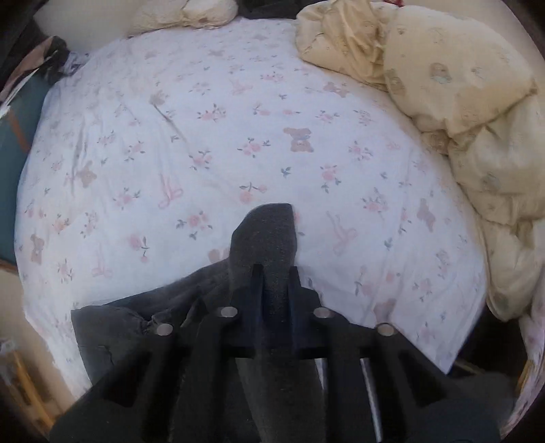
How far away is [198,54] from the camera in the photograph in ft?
1.425

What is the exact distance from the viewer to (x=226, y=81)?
0.382 m

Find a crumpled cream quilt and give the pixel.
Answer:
(477, 119)

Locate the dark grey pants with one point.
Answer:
[266,232]

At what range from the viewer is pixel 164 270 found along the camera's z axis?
24.0cm

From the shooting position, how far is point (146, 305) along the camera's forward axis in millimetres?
202

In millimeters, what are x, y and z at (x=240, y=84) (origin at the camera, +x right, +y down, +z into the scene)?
(-69, -294, 380)

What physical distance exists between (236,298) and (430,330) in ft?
1.169

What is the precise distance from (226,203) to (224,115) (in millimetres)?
173

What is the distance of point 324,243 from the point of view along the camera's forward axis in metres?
0.282

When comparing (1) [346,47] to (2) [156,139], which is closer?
(2) [156,139]

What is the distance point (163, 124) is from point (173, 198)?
0.167 m

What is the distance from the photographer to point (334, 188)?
0.313 metres

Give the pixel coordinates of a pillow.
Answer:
(184, 13)

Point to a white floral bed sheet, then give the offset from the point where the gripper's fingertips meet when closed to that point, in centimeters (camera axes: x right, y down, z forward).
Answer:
(238,136), offset (-5.6, -17.4, 19.1)

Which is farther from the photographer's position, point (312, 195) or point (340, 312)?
point (312, 195)

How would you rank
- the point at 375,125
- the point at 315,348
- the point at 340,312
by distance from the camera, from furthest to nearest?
the point at 375,125, the point at 340,312, the point at 315,348

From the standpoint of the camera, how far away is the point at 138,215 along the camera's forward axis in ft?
0.854

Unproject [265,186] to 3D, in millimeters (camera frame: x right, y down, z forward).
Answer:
(-10, -49, 299)

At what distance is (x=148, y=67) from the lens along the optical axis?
1.323 ft

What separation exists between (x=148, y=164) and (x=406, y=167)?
477 millimetres
